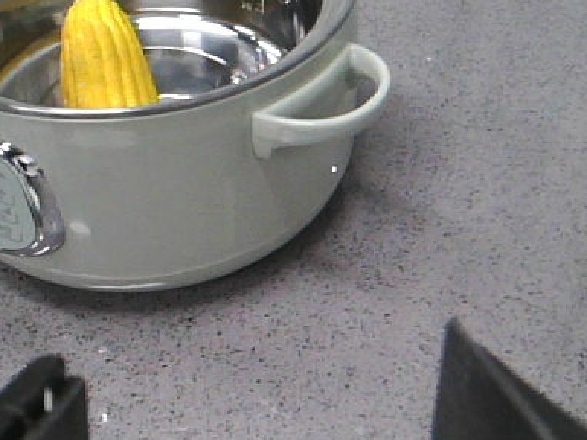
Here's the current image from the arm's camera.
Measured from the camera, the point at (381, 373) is 376 mm away.
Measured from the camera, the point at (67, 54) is 406 mm away.
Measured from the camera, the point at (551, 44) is 578 mm away.
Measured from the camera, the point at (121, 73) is 389 mm away.
